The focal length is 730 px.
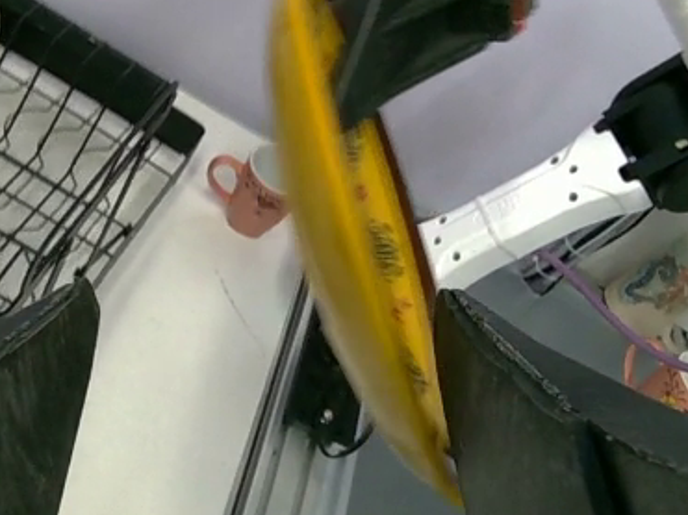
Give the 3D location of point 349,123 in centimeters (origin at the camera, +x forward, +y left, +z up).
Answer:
(23.5, -0.2, 4.4)

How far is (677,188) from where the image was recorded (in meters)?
0.508

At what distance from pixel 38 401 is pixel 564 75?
788mm

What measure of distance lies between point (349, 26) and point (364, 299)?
4.35 inches

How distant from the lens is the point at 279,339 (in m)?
0.708

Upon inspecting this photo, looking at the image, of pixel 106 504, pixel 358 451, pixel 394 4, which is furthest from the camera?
pixel 358 451

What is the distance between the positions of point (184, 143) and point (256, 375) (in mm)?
247

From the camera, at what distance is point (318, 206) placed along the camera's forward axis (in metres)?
0.163

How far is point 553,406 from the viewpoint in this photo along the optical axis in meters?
0.088

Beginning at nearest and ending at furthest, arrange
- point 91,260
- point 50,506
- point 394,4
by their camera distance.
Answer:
point 50,506, point 394,4, point 91,260

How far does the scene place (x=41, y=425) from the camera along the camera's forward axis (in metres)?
0.117

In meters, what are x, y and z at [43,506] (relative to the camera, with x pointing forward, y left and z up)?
(0.119, 0.050, -0.041)

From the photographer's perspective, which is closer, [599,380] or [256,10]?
[599,380]

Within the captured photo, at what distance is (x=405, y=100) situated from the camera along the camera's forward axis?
0.865m

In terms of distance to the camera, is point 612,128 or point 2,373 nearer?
point 2,373

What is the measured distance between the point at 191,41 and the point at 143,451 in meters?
0.488

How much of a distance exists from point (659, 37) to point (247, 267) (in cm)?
49.1

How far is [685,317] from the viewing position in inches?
39.29

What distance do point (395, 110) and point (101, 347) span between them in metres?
0.457

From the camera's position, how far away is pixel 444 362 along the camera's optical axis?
0.146 meters

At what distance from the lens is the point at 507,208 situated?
0.579 meters

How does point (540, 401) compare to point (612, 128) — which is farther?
point (612, 128)

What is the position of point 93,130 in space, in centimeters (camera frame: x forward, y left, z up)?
(70.0, 24.9, 12.6)
